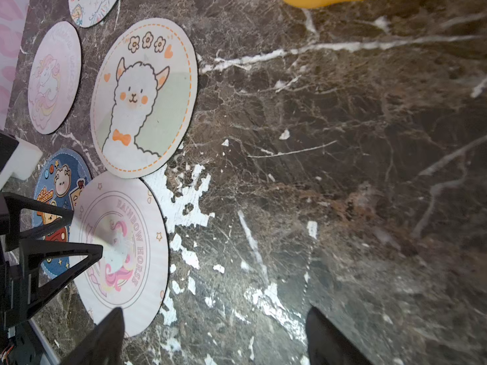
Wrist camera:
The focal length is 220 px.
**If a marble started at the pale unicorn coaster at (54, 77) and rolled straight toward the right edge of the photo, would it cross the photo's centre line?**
yes

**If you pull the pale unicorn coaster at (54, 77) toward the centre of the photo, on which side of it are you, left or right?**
right

